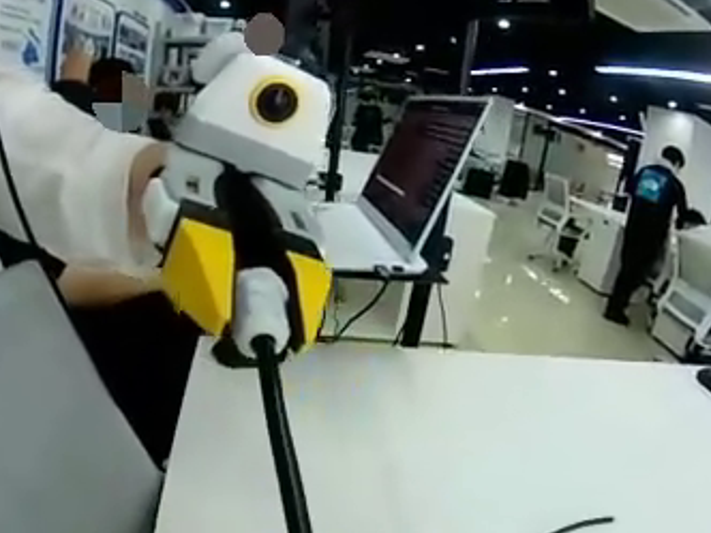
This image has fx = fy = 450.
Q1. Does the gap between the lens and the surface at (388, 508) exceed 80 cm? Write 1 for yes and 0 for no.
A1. 0

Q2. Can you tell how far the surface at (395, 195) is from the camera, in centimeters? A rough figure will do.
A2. Estimated at 72 cm.

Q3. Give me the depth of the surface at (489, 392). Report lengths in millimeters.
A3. Roughly 608 mm.

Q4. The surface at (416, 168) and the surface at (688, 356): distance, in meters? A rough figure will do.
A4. About 2.74 m.

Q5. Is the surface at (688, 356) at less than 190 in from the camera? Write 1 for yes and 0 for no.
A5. 1

